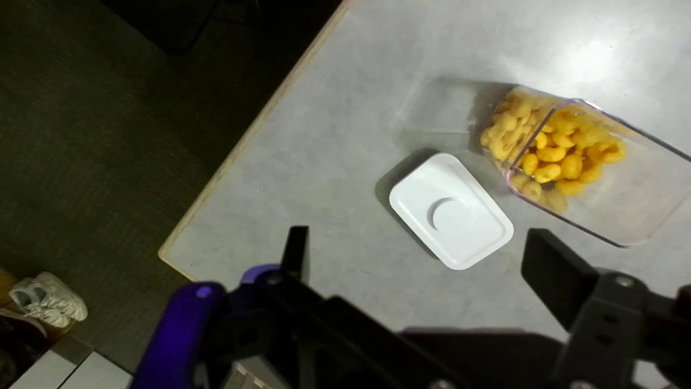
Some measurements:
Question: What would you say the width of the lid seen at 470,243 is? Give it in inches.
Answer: 4.2 in.

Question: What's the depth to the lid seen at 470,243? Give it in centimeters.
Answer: 53.7 cm.

